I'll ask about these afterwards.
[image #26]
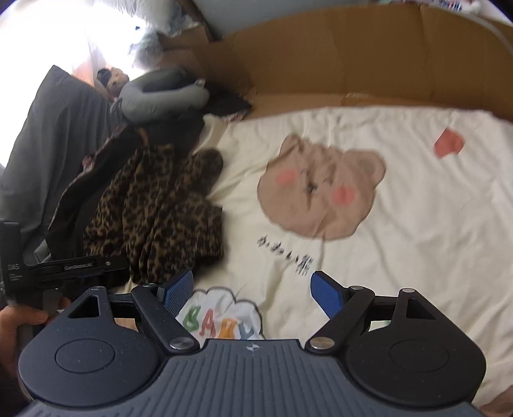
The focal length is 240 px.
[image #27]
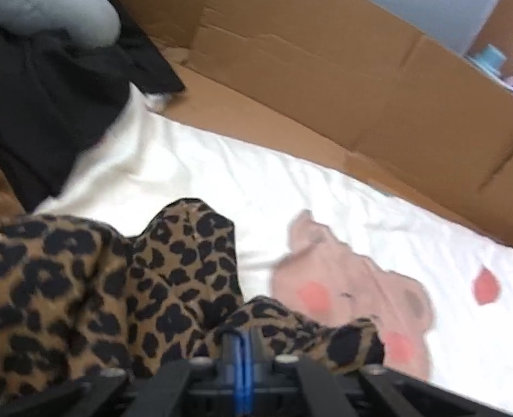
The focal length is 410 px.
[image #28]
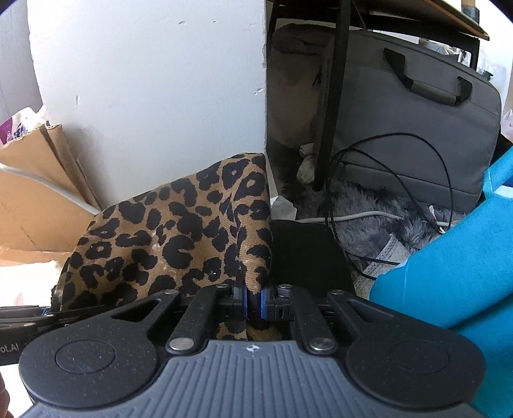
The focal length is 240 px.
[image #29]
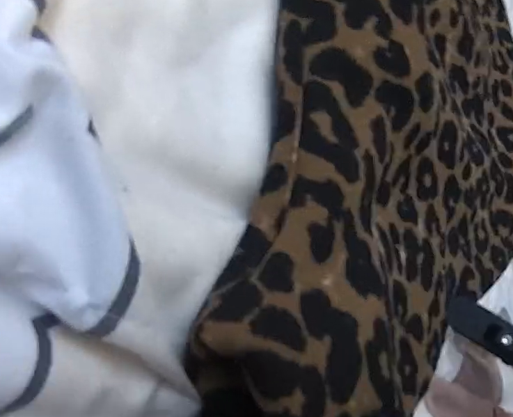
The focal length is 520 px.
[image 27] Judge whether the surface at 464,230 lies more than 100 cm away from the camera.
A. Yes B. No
B.
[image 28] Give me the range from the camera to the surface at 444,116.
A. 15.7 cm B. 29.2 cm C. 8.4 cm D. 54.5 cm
B.
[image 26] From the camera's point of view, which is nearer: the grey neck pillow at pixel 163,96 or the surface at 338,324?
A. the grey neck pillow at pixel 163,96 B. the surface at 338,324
B.
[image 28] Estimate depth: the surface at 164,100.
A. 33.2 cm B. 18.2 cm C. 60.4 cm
B.
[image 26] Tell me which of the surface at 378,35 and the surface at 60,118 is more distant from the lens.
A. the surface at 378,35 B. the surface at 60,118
B.
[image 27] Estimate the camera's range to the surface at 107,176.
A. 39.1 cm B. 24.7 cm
A.
